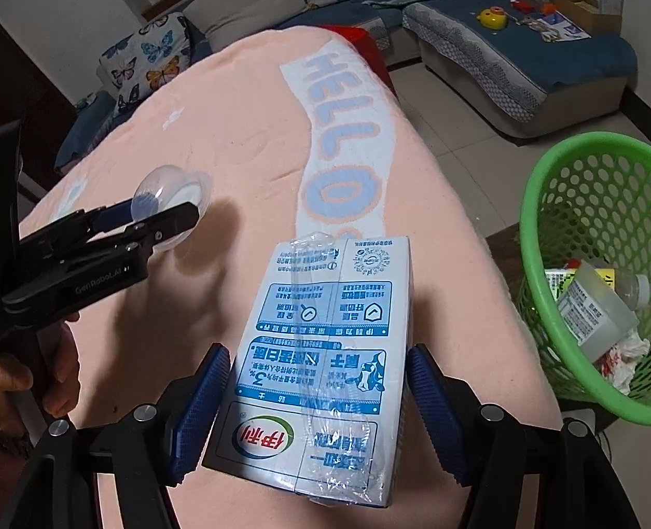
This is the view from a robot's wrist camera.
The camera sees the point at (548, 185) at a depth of 22.2 centimeters.
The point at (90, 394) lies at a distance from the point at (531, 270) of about 37.8 centimeters.
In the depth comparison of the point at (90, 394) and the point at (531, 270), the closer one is the point at (531, 270).
